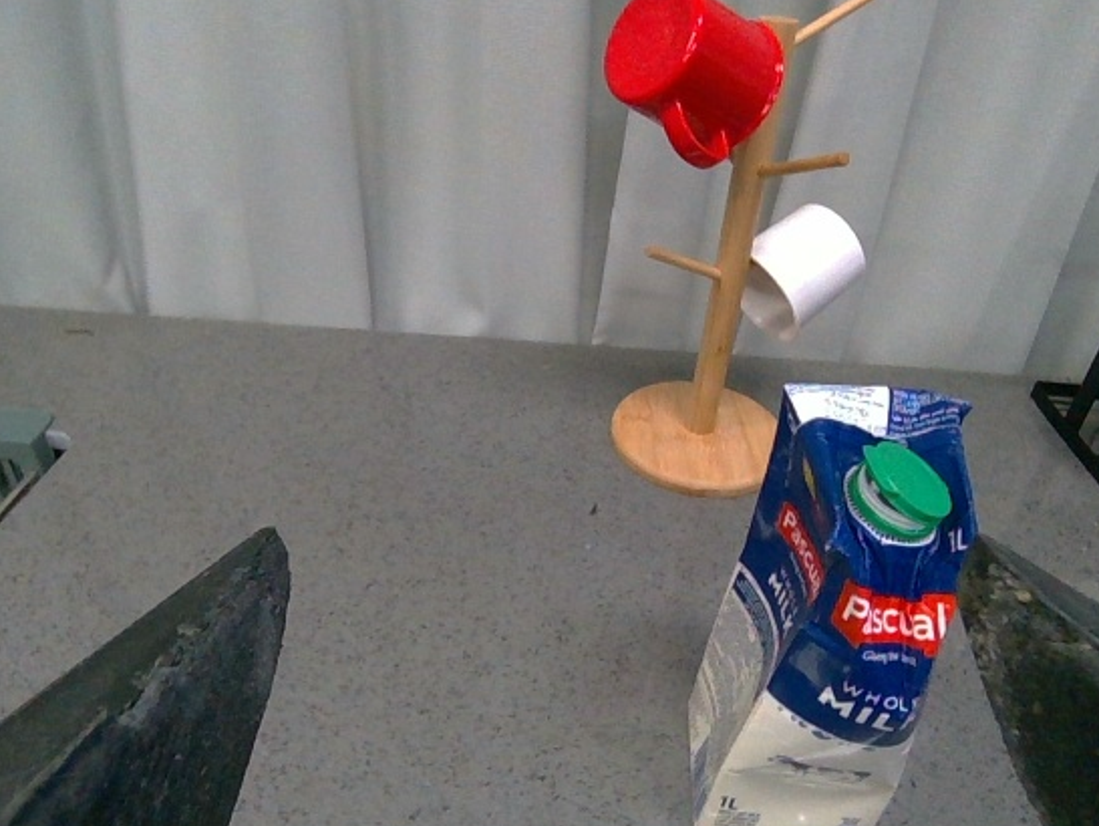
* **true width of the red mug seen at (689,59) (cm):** 9.5
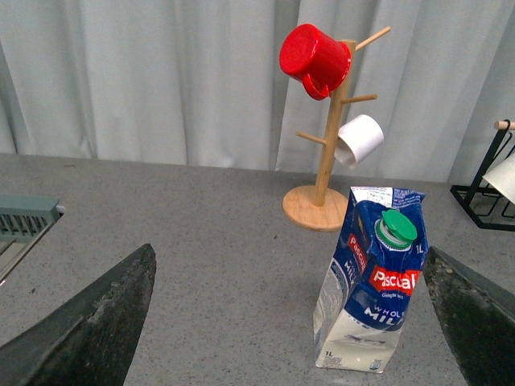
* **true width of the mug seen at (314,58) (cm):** 9.4
